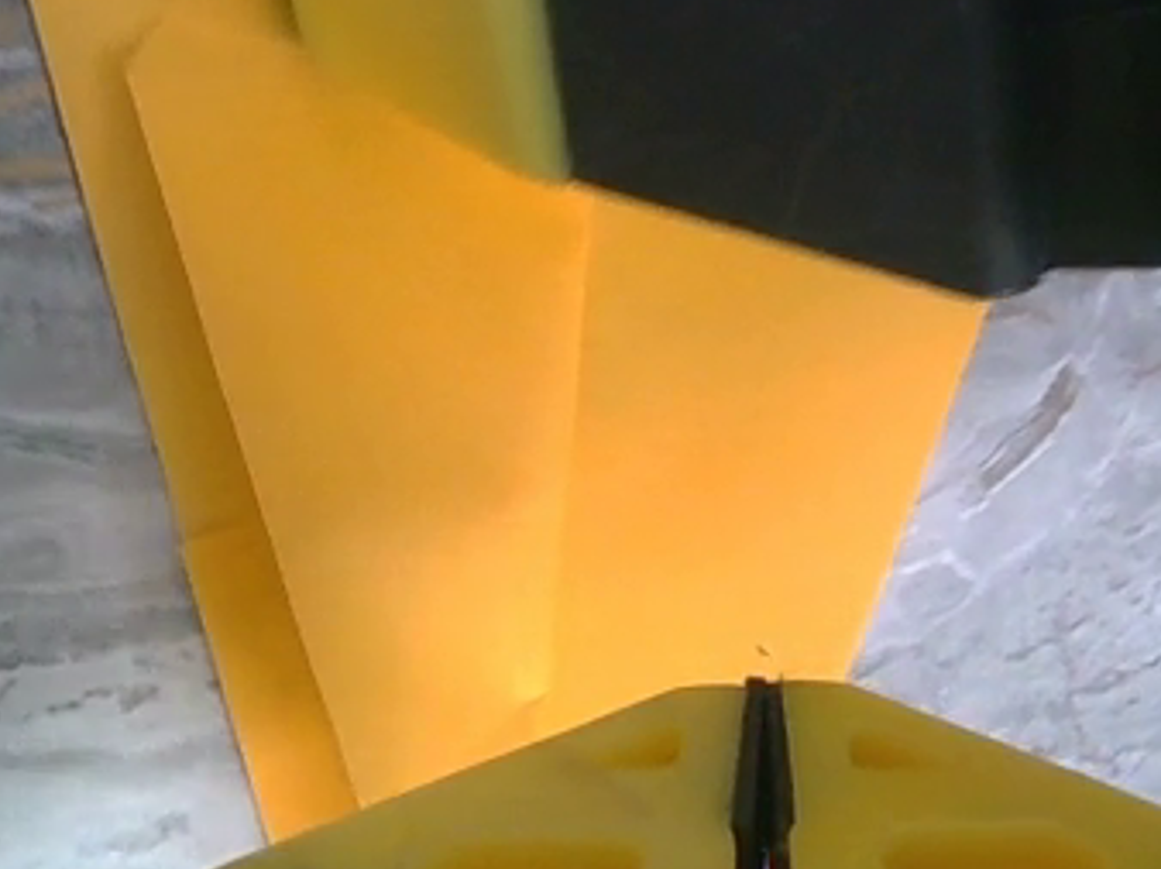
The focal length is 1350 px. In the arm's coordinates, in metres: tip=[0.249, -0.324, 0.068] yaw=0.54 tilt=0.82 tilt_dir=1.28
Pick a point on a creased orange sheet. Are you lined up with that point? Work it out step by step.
Creased orange sheet: pixel (534, 455)
Where the gripper would land if lowered straight down: (438, 631)
Gap right in the image ≈ 0.010 m
Gap up in the image ≈ 0.017 m
Image right, in the arm's axes = (cos(yaw), sin(yaw)) = (cos(0.54), sin(0.54)) = (0.858, 0.514)
Image up, in the arm's axes = (-sin(yaw), cos(yaw)) = (-0.514, 0.858)
Move = gap right × image right + gap up × image up = 0.010 × (0.858, 0.514) + 0.017 × (-0.514, 0.858) = (0.000, 0.020) m
Goal = tip + move = (0.249, -0.324) + (0.000, 0.020) = (0.249, -0.304) m
Distance to move = √(0.000² + 0.020²) = 0.02000 m
Lined up (within 0.02 m)? 0.02000 ≥ 0.02, so no
